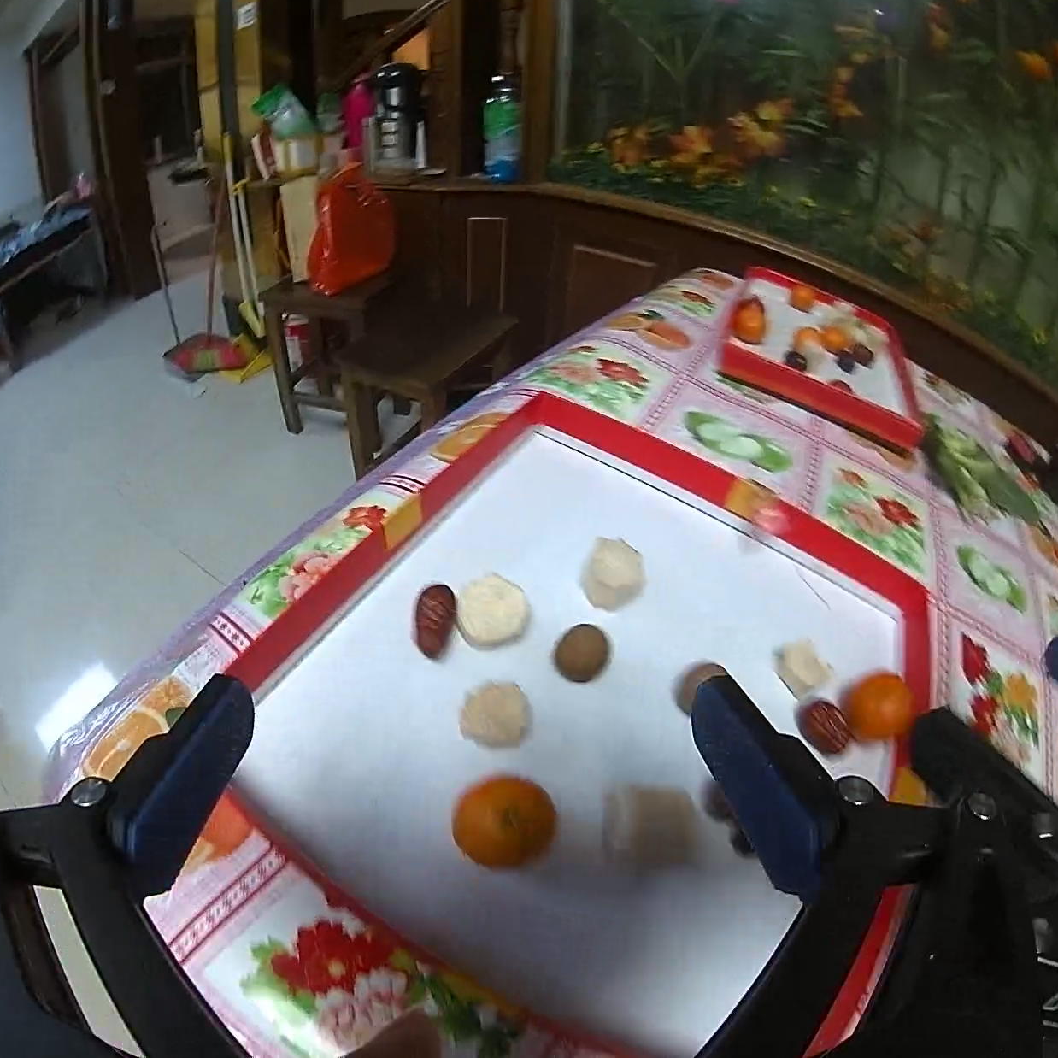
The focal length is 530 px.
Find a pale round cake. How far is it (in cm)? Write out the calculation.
Pixel: (494, 609)
Opposite edges: (458, 623), (528, 599)
Span in pixels = sqrt((528 - 458)**2 + (623 - 599)**2) = 74 px
True span ~ 3.0 cm
Distance = focal length * true span / span in pixels = 530 * 3.0 / 74 = 21.5 cm
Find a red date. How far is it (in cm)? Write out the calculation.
Pixel: (434, 621)
Opposite edges: (432, 660), (436, 584)
Span in pixels = sqrt((436 - 432)**2 + (660 - 584)**2) = 76 px
True span ~ 3.1 cm
Distance = focal length * true span / span in pixels = 530 * 3.1 / 76 = 21.6 cm
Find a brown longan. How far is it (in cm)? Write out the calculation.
Pixel: (582, 651)
Opposite edges: (562, 677), (602, 629)
Span in pixels = sqrt((602 - 562)**2 + (677 - 629)**2) = 62 px
True span ~ 2.4 cm
Distance = focal length * true span / span in pixels = 530 * 2.4 / 62 = 20.5 cm
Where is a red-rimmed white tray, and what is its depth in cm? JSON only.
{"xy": [649, 459], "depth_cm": 28.5}
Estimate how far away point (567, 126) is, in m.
1.104
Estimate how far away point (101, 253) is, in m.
2.484
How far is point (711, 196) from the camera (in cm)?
101.8
